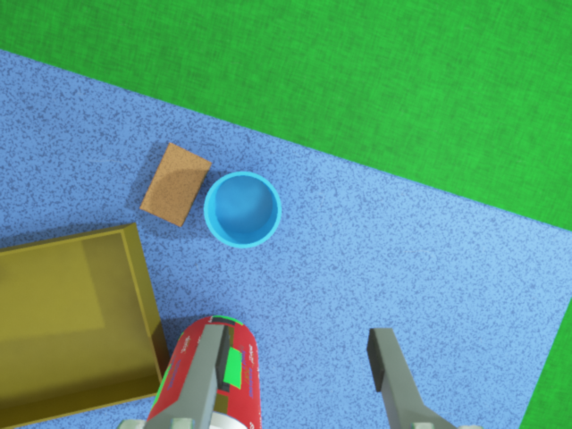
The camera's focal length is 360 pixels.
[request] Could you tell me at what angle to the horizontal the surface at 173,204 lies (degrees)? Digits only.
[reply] 0
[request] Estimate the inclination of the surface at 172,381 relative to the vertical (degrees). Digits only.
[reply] 1
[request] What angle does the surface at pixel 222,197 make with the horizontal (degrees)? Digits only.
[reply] 0
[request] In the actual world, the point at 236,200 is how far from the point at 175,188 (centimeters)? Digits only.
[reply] 4.5
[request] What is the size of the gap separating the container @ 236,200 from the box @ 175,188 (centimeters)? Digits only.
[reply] 1.0
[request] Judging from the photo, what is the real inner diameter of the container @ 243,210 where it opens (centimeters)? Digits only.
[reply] 4.7
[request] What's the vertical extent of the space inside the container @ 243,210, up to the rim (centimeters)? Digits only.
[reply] 3.2
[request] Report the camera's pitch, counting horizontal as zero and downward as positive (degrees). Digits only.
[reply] 80
